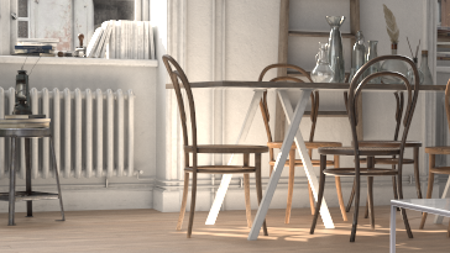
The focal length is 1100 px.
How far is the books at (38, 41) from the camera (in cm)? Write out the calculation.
Edges: (18, 41), (59, 41)
True size: about 25.3 cm
Apparent size = 59 - 18 = 41 px
Depth = focal length * true size / apparent size = 1100 * 25.3 / 41 = 678.8 cm
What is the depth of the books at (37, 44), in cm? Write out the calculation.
Edges: (16, 44), (58, 45)
True size: about 25.7 cm
Apparent size = sqrt((58 - 16)^2 + (45 - 44)^2) = 42 px
Depth = focal length * true size / apparent size = 1100 * 25.7 / 42 = 673.1 cm
